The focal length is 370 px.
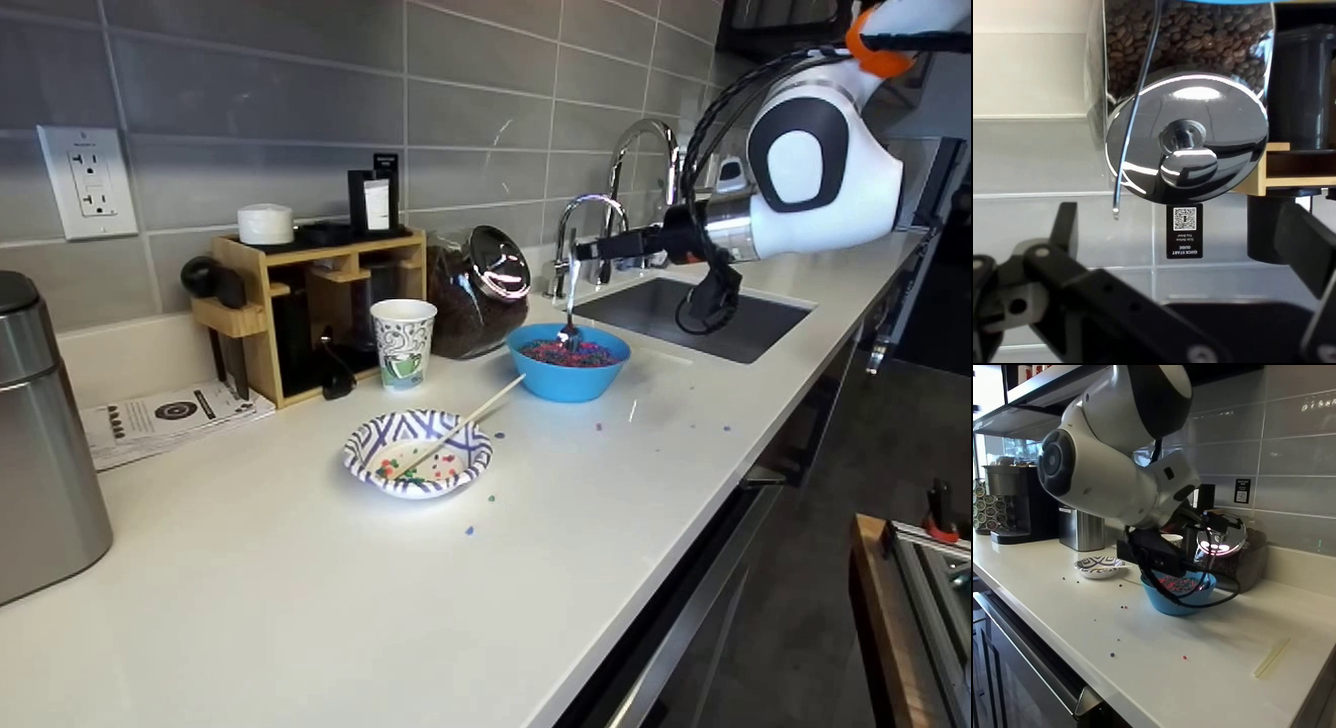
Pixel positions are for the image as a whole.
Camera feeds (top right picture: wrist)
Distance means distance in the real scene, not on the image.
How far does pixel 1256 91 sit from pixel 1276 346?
0.242 meters

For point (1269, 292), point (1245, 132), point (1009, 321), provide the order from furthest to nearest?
1. point (1269, 292)
2. point (1245, 132)
3. point (1009, 321)

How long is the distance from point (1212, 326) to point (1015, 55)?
45.8 cm

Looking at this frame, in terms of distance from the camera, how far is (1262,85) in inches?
11.72

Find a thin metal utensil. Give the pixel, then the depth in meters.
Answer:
(1133, 114), 0.267 meters

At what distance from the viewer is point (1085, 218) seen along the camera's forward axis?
491 mm

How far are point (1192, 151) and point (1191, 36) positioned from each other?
0.083 metres

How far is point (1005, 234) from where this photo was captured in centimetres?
47.1

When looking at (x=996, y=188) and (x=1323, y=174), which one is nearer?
(x=1323, y=174)

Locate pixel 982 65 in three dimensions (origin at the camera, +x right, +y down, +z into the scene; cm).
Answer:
(-22.0, -14.8, 45.0)

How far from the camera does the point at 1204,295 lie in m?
0.527

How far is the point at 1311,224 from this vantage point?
145mm

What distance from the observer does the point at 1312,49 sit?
0.409 meters

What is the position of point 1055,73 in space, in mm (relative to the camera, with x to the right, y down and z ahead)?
(-129, -141, 469)

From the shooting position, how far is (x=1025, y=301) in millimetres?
109

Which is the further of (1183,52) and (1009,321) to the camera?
(1183,52)

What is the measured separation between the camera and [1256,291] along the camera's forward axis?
1.774 feet

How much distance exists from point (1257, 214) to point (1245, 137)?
15.9 centimetres
